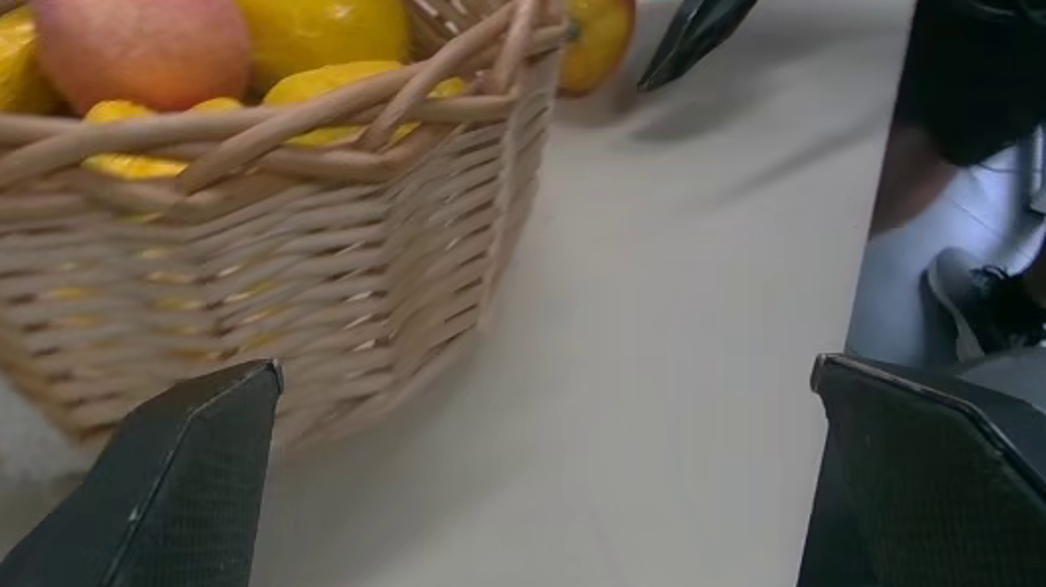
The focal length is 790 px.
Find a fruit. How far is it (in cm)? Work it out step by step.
Location: (135, 26)
Edges: (38, 18), (239, 18)
Apparent size = 239 − 38 = 201 px
True size ≈ 5.6 cm
Distance = focal length × true size / apparent size = 790 × 5.6 / 201 = 22.0 cm
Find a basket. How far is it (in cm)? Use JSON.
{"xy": [348, 262], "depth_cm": 15.3}
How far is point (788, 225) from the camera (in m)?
0.282
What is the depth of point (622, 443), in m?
0.217
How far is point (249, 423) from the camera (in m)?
0.090
